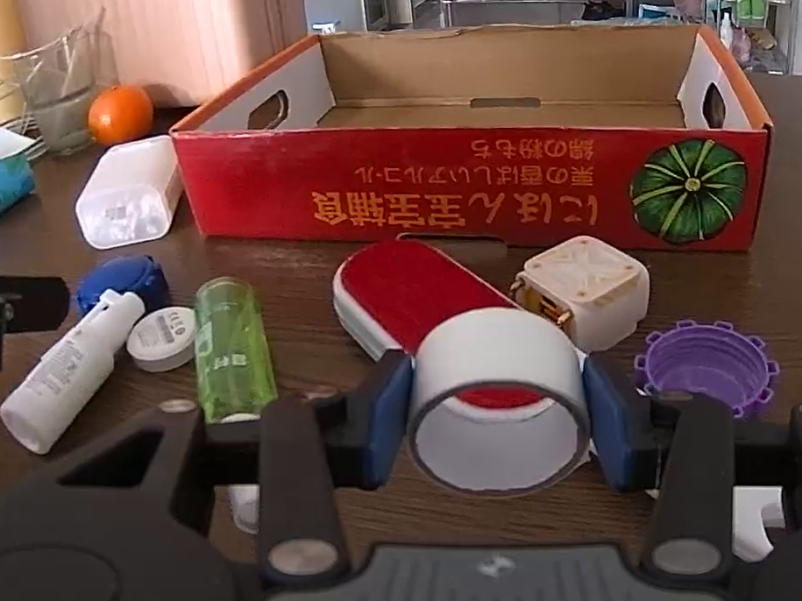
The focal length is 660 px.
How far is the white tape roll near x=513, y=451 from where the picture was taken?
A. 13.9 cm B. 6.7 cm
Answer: A
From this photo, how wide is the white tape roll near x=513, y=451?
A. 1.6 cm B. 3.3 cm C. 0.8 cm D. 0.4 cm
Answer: B
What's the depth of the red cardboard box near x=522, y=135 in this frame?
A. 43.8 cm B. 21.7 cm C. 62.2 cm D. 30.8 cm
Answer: D
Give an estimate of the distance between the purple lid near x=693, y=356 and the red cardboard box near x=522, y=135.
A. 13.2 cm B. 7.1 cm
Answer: A
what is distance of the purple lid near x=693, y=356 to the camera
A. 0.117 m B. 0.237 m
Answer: B
